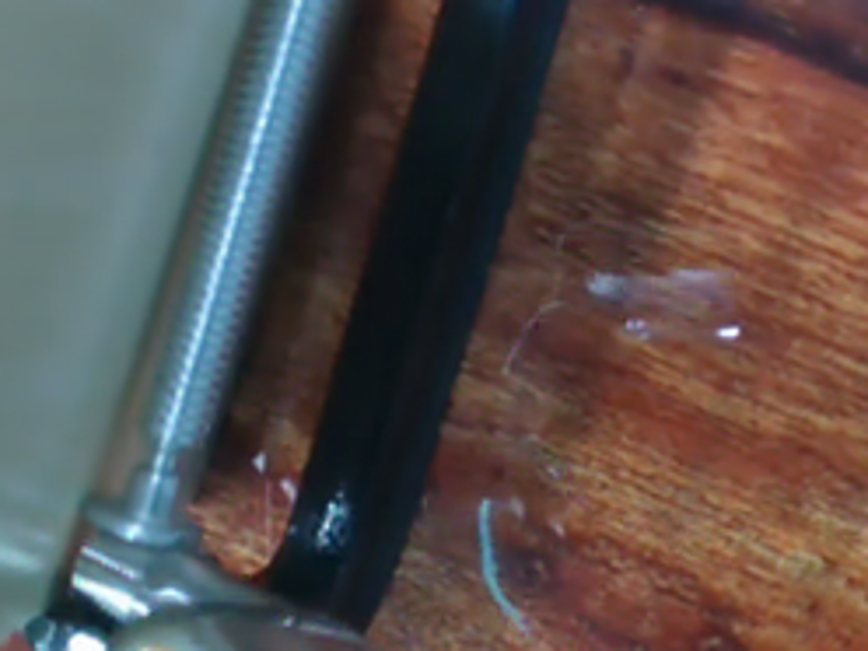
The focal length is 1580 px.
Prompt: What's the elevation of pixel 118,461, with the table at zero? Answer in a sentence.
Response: It's 12.4 cm up.

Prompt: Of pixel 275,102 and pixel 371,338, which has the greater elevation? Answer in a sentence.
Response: It's pixel 275,102.

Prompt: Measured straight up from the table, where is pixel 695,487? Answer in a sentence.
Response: Its height is 0.0 cm.

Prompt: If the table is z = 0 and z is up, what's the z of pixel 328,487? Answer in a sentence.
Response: It's 4.1 cm up.

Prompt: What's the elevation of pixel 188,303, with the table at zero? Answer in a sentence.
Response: It's 12.6 cm up.

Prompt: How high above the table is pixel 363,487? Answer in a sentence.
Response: It's 3.8 cm up.

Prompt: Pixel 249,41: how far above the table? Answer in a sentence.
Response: Its height is 12.5 cm.

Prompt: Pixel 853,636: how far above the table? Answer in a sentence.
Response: It's 0.0 cm up.

